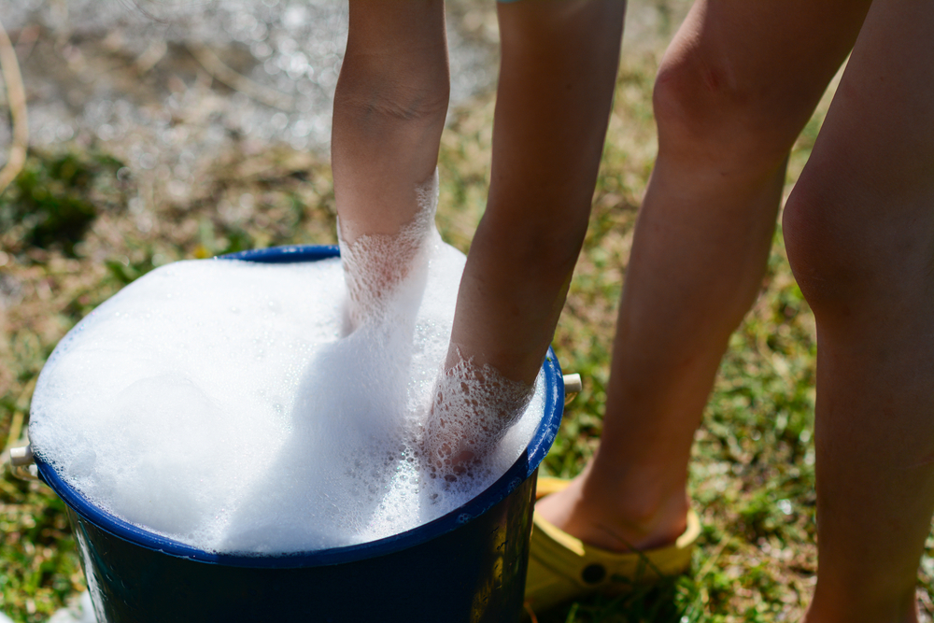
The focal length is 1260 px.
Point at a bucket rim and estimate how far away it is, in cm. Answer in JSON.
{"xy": [345, 551], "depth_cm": 66.3}
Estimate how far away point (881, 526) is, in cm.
73.4
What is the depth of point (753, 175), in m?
0.825
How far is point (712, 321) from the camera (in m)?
0.871
